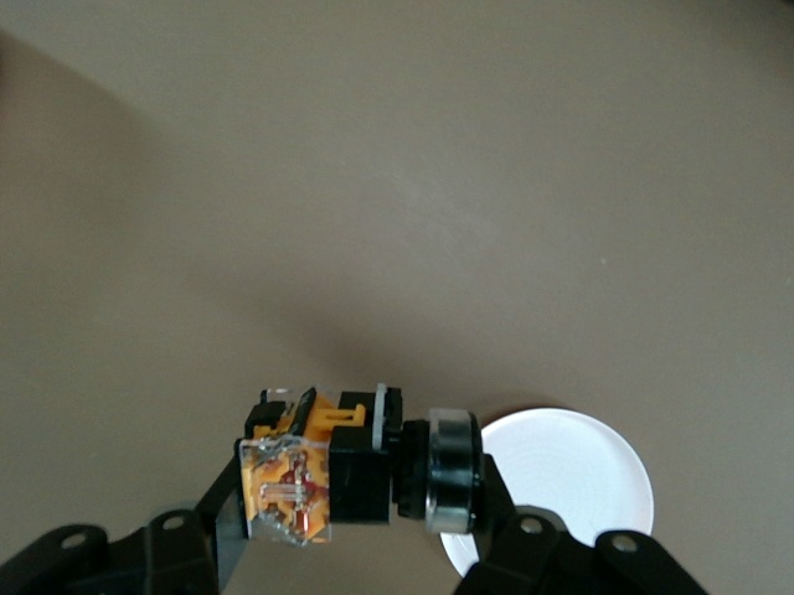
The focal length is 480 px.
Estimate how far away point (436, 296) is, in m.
0.414
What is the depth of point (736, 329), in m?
0.410
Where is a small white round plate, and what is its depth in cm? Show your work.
Location: (563, 464)
Edge pixels: (492, 424), (652, 517)
Size in the image = √((652 − 492)² + (517 − 424)²) = 185 px
Physical size ≈ 16.1 cm
Depth = focal length × physical size / size in the image = 480 × 16.1 / 185 = 41.8 cm
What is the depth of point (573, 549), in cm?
11.0
